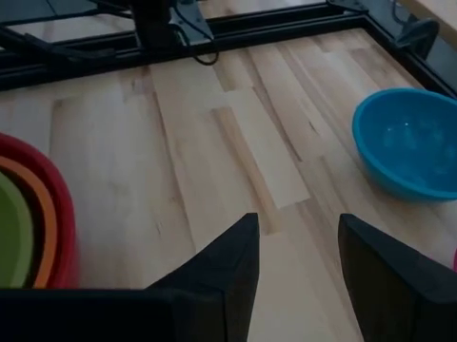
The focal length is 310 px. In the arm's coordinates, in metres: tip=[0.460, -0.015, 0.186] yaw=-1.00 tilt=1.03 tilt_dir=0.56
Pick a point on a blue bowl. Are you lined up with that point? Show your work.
Blue bowl: pixel (430, 148)
Going straight down, the gripper lands at: (278, 336)
Gap right in the picture ≈ 0.184 m
Gap up in the picture ≈ 0.198 m
Picture right, in the arm's axes = (cos(yaw), sin(yaw)) = (cos(-1.00), sin(-1.00)) = (0.540, -0.841)
Picture up, in the arm's axes = (-sin(yaw), cos(yaw)) = (0.841, 0.540)
Move = gap right · picture right + gap up · picture up = 0.184 · (0.540, -0.841) + 0.198 · (0.841, 0.540) = (0.266, -0.048) m
Target = tip + move = (0.460, -0.015) + (0.266, -0.048) = (0.726, -0.063) m
Distance to move = √(0.266² + (-0.048)²) = 0.270 m
Lined up (within 0.02 m)? 0.270 ≥ 0.02, so no
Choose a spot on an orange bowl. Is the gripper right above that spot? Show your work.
Orange bowl: pixel (32, 188)
Going straight down, the gripper lands at: (278, 336)
Gap right in the picture ≈ -0.177 m
Gap up in the picture ≈ 0.074 m
Picture right, in the arm's axes = (cos(yaw), sin(yaw)) = (cos(-1.00), sin(-1.00)) = (0.540, -0.841)
Picture up, in the arm's axes = (-sin(yaw), cos(yaw)) = (0.841, 0.540)
Move = gap right · picture right + gap up · picture up = -0.177 · (0.540, -0.841) + 0.074 · (0.841, 0.540) = (-0.033, 0.189) m
Target = tip + move = (0.460, -0.015) + (-0.033, 0.189) = (0.427, 0.174) m
Distance to move = √((-0.033)² + 0.189²) = 0.192 m
Lined up (within 0.02 m)? 0.192 ≥ 0.02, so no
